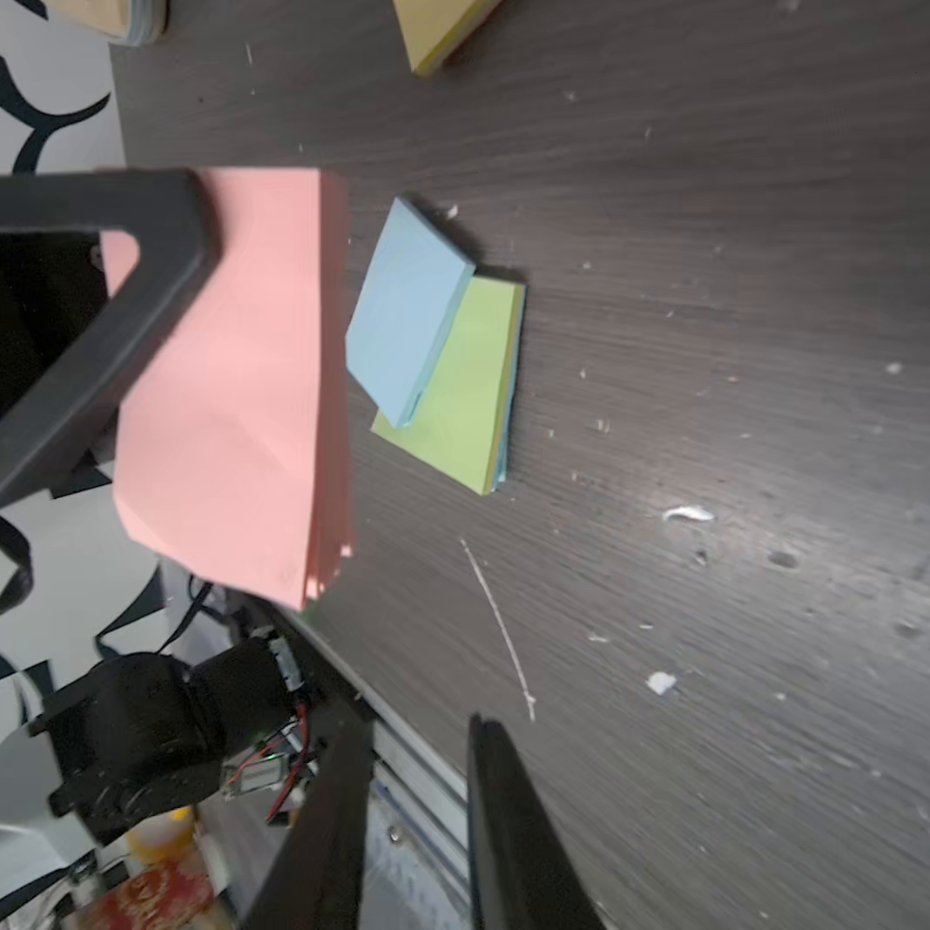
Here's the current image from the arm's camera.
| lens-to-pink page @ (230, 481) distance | 11.6 cm |
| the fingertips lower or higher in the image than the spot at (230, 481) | Lower |
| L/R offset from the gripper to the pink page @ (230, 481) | Left: 4.0 cm |
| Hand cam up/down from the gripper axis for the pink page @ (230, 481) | Up |
